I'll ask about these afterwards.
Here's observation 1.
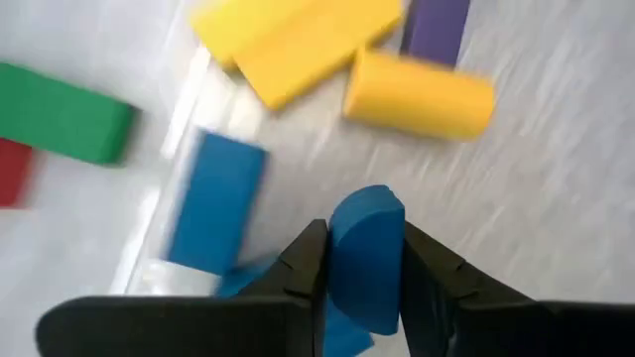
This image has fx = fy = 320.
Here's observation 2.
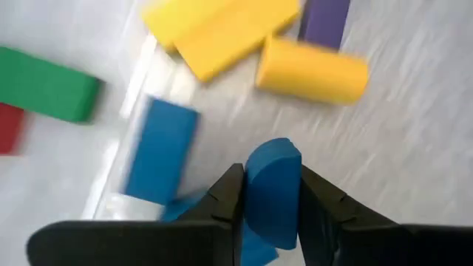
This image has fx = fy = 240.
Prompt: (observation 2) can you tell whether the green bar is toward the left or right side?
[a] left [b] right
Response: a

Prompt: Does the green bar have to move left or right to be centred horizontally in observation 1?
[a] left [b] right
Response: b

